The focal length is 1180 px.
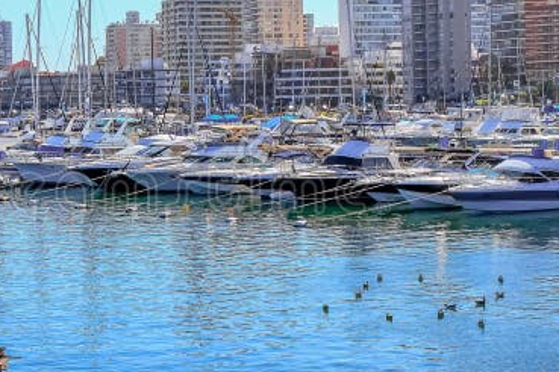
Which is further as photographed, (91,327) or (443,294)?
(443,294)

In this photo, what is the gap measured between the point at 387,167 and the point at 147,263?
3032 centimetres

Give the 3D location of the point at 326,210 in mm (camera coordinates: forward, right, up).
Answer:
(70961, 2761, -1489)

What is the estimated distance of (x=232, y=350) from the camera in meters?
33.0

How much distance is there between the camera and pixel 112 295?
42.3 metres

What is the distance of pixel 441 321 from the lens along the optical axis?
37.1 meters

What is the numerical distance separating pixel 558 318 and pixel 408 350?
7.03 meters

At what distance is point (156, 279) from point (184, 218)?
71.7 ft

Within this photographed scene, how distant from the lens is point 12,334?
1367 inches

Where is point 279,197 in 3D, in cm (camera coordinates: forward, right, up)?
(7670, -2, -74)

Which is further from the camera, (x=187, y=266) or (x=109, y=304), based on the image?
(x=187, y=266)

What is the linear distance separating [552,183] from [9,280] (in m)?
34.6

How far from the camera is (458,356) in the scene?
32.2 m

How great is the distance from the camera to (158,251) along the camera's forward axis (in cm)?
5441

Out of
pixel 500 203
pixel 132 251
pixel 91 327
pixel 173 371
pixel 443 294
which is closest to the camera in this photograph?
pixel 173 371

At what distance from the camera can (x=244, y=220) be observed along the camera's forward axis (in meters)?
67.2

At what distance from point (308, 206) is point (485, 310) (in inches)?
1354

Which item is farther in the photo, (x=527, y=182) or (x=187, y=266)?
(x=527, y=182)

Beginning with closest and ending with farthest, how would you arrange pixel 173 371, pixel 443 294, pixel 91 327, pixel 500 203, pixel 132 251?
pixel 173 371
pixel 91 327
pixel 443 294
pixel 132 251
pixel 500 203

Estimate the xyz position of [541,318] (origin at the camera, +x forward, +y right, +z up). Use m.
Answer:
(37.86, 8.12, -4.13)

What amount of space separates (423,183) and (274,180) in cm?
997

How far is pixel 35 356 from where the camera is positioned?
105ft

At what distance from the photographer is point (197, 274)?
156 feet
